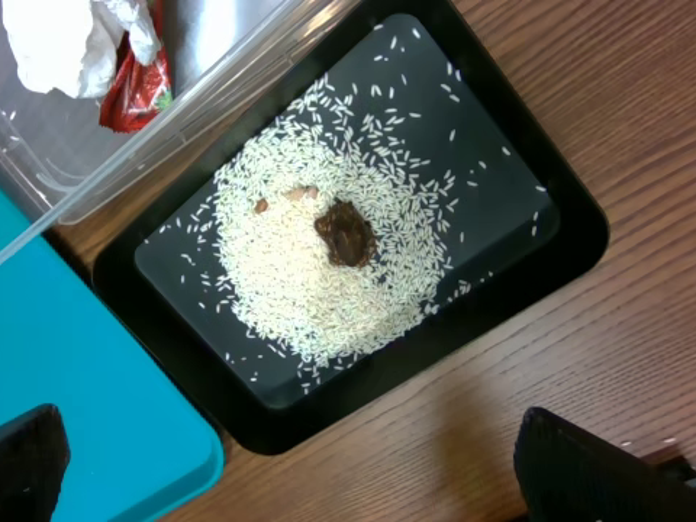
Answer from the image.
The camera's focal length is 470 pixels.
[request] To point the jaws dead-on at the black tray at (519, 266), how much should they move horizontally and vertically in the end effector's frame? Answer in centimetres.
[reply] 14.5 centimeters right; 5.6 centimeters down.
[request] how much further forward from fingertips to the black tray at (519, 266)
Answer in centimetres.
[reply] About 19.8 centimeters.
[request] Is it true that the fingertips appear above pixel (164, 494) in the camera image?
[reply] Yes.
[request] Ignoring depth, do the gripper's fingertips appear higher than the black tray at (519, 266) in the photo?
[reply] No.
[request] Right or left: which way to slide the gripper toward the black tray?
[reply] Right.
